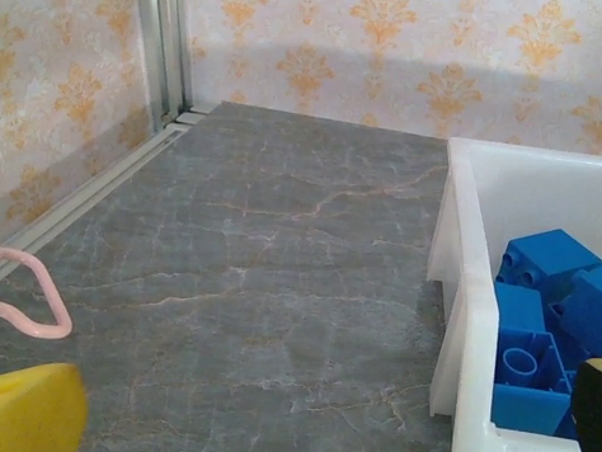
Depth-wise, how much farther is the surface at (286, 189) than the surface at (86, 446)? A rough figure will do. Spell it out. Seventeen centimetres
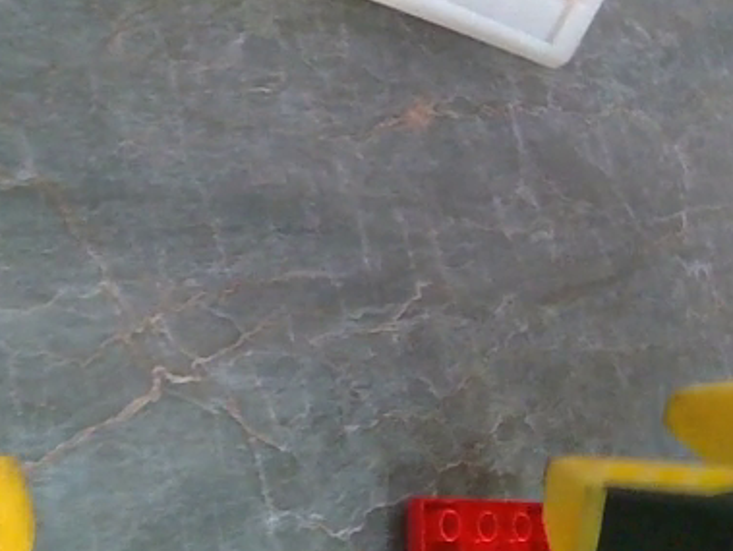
Depth-wise, how much farther is the surface at (478, 296) than the surface at (490, 519)? A rough figure will do. Spell it out. Five centimetres
